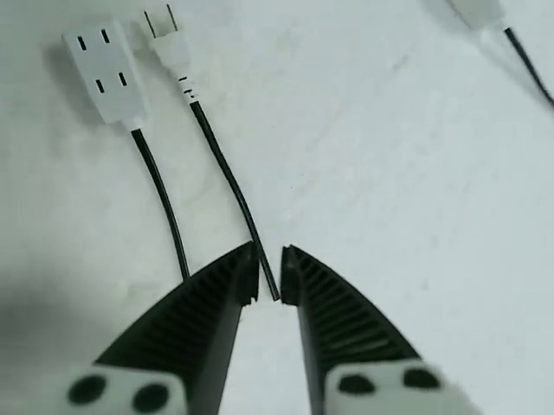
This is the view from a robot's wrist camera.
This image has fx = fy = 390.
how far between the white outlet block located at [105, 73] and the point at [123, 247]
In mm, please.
About 95 millimetres.
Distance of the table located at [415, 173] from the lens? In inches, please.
About 10.1 inches.
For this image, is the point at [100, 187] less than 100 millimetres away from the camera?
No.
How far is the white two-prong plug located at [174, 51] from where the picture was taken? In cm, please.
About 22.3 centimetres.
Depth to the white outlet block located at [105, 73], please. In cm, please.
About 19.6 centimetres.
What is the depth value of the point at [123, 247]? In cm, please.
About 22.5 centimetres.
